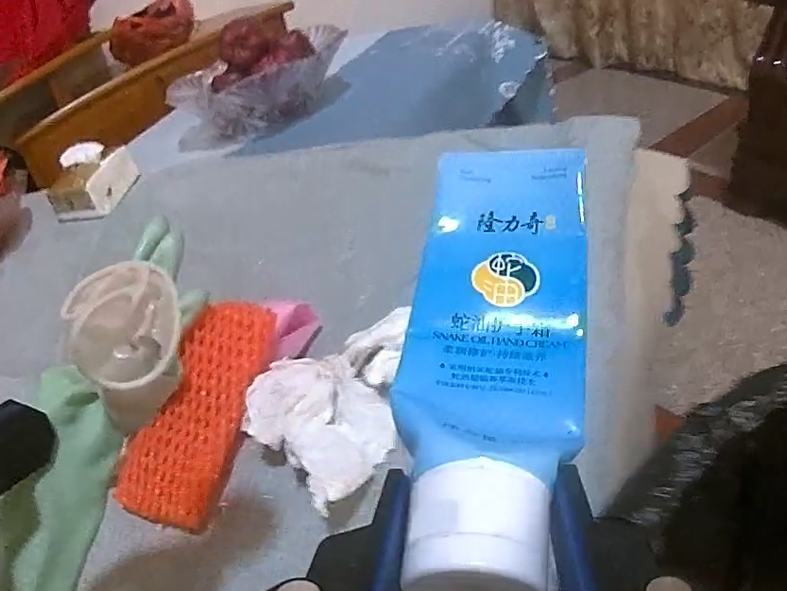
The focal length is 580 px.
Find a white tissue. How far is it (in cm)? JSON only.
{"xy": [325, 414], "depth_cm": 27.8}
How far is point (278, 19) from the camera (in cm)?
134.7
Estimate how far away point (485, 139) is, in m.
0.49
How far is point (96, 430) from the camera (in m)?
0.14
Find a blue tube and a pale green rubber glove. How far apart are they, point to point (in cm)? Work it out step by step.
Blue tube: pixel (487, 397), depth ≈ 13.3 cm
Pale green rubber glove: pixel (46, 516), depth ≈ 12.6 cm
Offset in the image plane ≈ 13.1 cm
Depth offset = 13.3 - 12.6 = 0.7 cm
Distance = sqrt(offset in the image plane^2 + depth offset^2) = sqrt(13.1^2 + 0.7^2) = 13.1 cm
